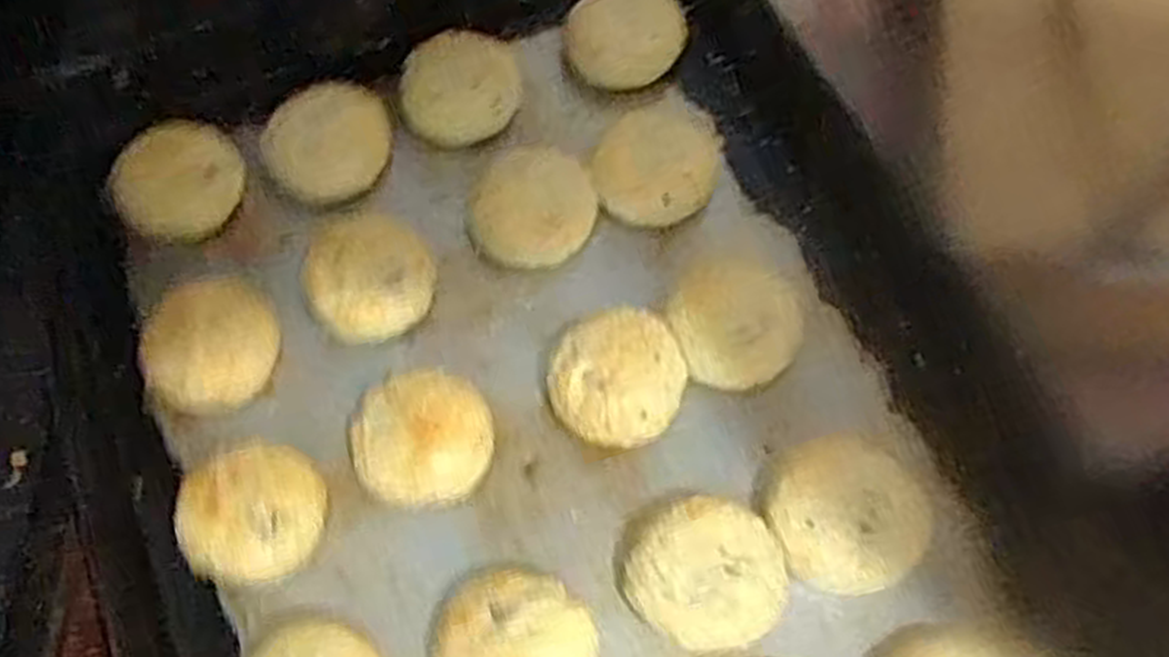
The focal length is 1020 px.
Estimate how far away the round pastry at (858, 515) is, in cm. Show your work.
Edge pixels: (762, 513), (934, 513)
Real span: about 7.4 cm
Apparent span = 934 - 762 = 172 px
Depth = focal length * real span / apparent span = 1020 * 7.4 / 172 = 43.9 cm
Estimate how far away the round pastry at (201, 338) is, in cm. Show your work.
Edge pixels: (139, 347), (281, 347)
Real span: about 6.8 cm
Apparent span = 281 - 139 = 142 px
Depth = focal length * real span / apparent span = 1020 * 6.8 / 142 = 48.8 cm
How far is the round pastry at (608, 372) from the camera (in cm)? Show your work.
Edge pixels: (617, 309), (617, 452)
Real span: about 6.7 cm
Apparent span = 452 - 309 = 143 px
Depth = focal length * real span / apparent span = 1020 * 6.7 / 143 = 47.8 cm
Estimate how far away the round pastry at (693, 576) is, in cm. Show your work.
Edge pixels: (617, 573), (789, 573)
Real span: about 7.3 cm
Apparent span = 789 - 617 = 172 px
Depth = focal length * real span / apparent span = 1020 * 7.3 / 172 = 43.3 cm
